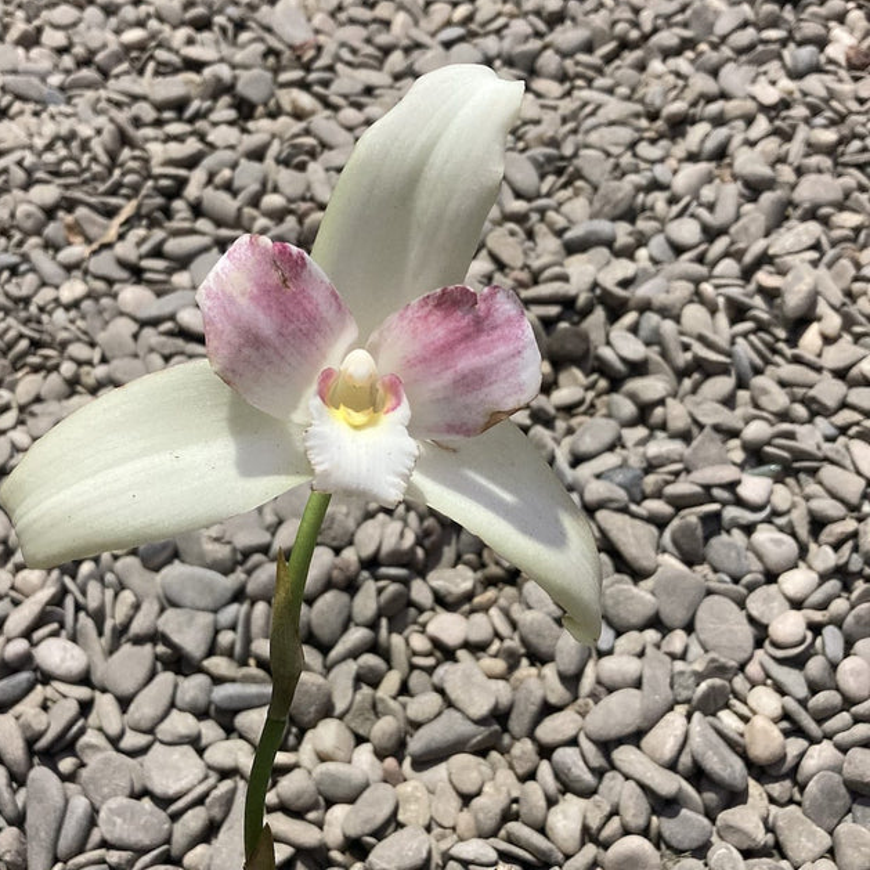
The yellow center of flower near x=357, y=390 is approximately 1.5 centimetres in width.
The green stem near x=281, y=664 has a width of 0.6 centimetres.
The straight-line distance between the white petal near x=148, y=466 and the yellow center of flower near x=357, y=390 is 4.4 centimetres.
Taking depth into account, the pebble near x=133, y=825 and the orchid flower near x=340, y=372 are 14.7 centimetres apart.
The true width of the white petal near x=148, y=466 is 3.1 centimetres.
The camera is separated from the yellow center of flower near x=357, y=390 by 29.4 centimetres.
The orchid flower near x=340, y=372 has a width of 10.8 centimetres.
